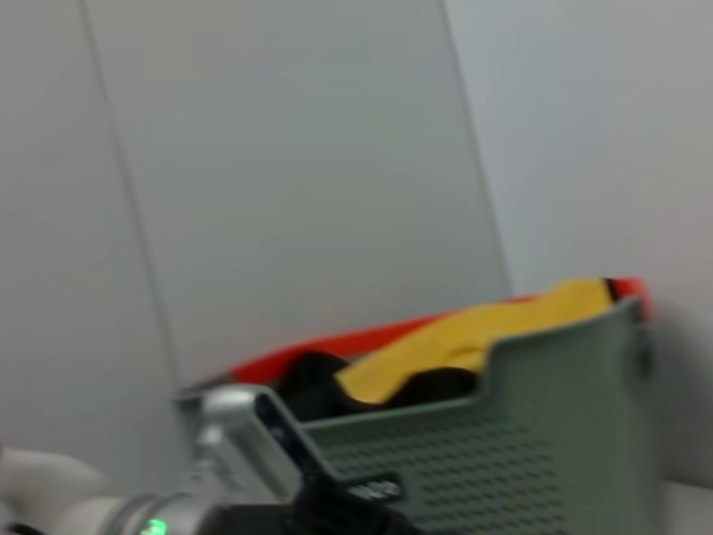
Estimate the distance that separates point column 554, row 8 and point column 709, row 25. (in centimeters)
Answer: Taking depth into account, point column 554, row 8 and point column 709, row 25 are 18.9 centimetres apart.
does point column 506, row 402 sit further than 90 centimetres away from the lens
(yes/no)
Answer: No
Determine whether point column 113, row 40 or point column 438, row 359 is closer to the camera.
Answer: In this photo, of point column 113, row 40 and point column 438, row 359, the one closer to the camera is point column 438, row 359.
Which is farther from the spot the photo was taken from, point column 554, row 8 or point column 709, row 25?
Answer: Of point column 554, row 8 and point column 709, row 25, the one with the larger depth is point column 554, row 8.
I want to know how far point column 367, row 293 is from the camera. (in centimeters)
Answer: In this image, the depth of point column 367, row 293 is roughly 88.8 centimetres.
Looking at this photo, what's the depth of point column 160, row 455 (centimeters)?
Answer: Point column 160, row 455 has a depth from the camera of 79.4 centimetres.
Point column 506, row 402 and point column 113, row 40: distance (centimeters)?
Answer: The 3D distance between point column 506, row 402 and point column 113, row 40 comes to 52.0 centimetres.
What is the distance between point column 160, row 455 and point column 367, row 293, measured point to point (centimeters)?
Answer: Between point column 160, row 455 and point column 367, row 293, the distance is 26.5 centimetres.
